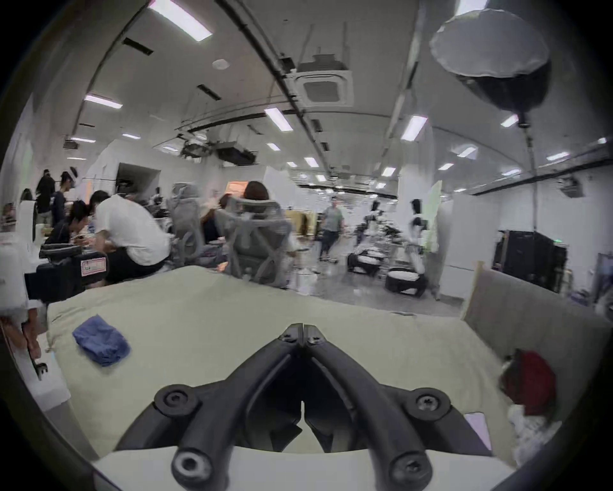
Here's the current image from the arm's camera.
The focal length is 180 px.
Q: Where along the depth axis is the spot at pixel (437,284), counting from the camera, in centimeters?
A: 246.1 cm.
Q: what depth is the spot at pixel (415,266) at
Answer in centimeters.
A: 259.3 cm.
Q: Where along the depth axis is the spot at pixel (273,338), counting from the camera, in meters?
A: 0.614 m.
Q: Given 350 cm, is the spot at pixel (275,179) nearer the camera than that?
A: No.
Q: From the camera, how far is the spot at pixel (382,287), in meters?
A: 2.891 m.
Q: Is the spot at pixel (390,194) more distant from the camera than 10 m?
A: No.
